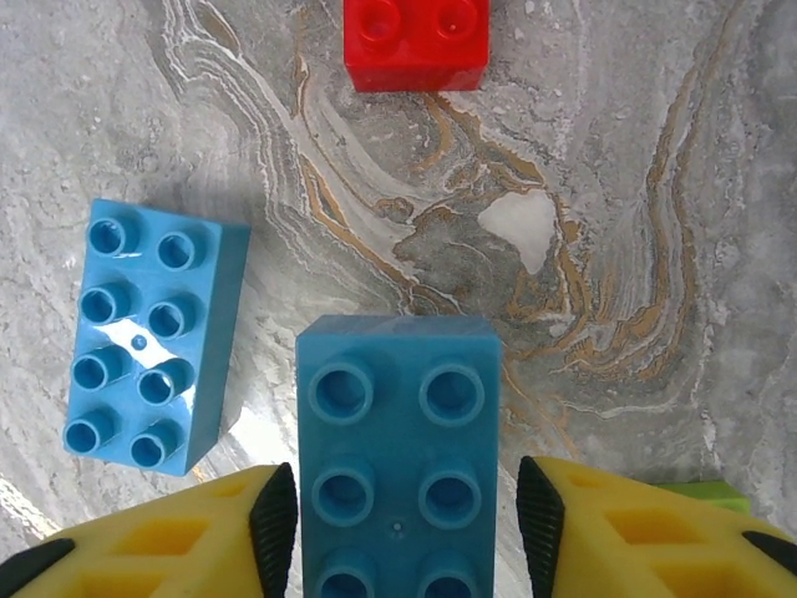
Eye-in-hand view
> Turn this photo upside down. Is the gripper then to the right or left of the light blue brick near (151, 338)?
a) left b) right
a
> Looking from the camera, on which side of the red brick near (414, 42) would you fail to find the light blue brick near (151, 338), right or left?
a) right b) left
a
